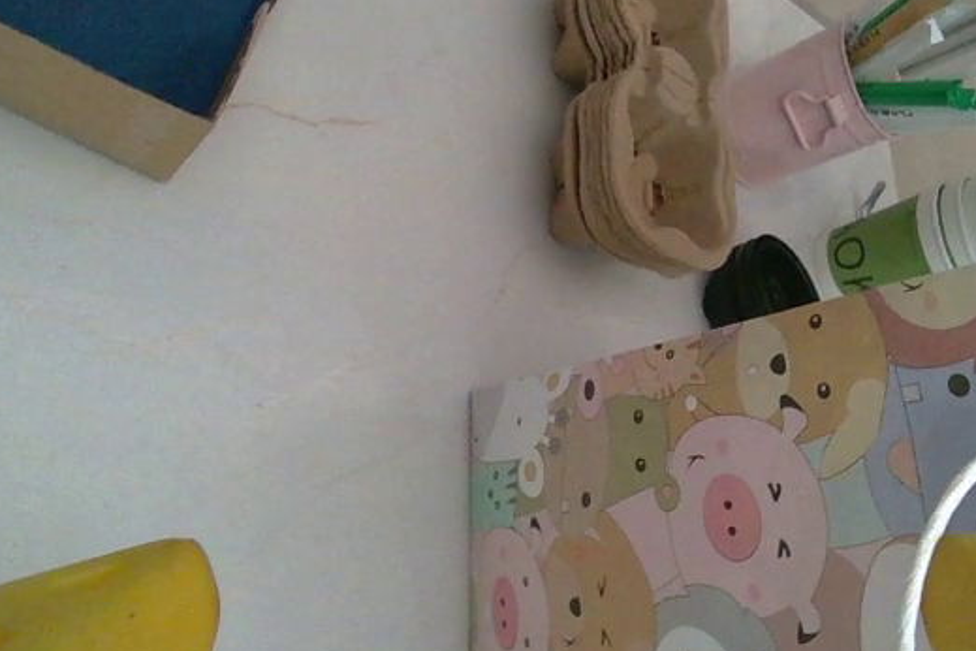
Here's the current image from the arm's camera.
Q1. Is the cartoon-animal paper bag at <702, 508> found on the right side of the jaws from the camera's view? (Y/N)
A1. Y

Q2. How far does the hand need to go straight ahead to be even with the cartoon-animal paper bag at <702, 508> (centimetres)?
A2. 12.3 cm

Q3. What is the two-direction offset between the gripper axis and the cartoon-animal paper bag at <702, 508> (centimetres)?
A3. right 4.6 cm; down 9.7 cm

